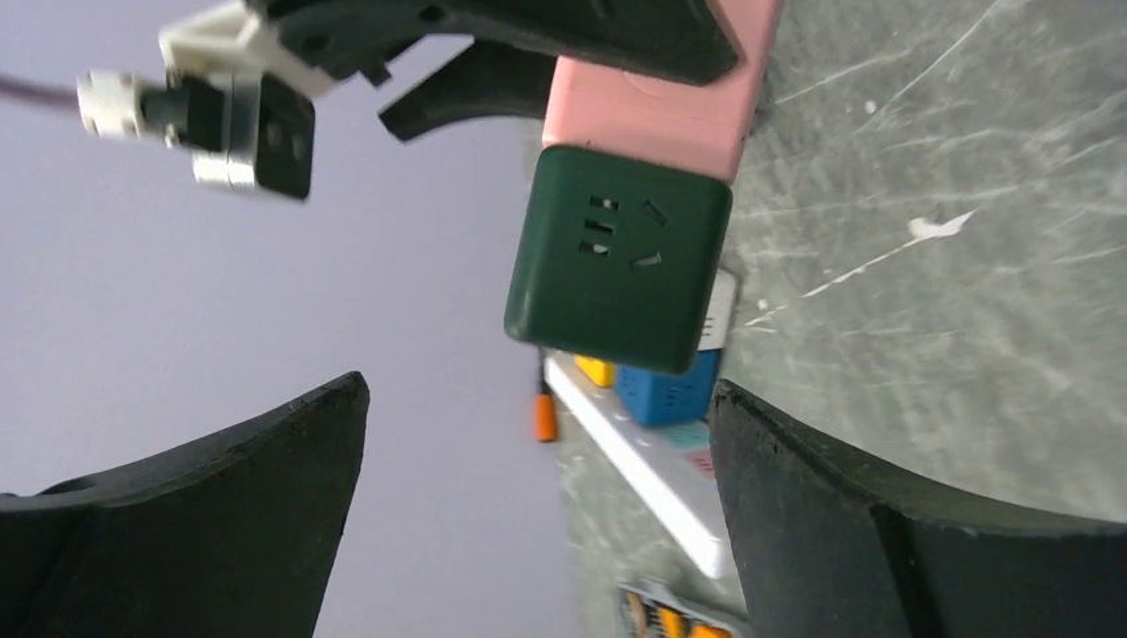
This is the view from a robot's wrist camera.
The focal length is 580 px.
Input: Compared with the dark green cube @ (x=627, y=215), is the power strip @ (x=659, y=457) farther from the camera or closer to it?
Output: farther
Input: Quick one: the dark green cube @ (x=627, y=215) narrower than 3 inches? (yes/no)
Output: Yes.
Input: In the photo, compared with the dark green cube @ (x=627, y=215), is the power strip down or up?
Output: down
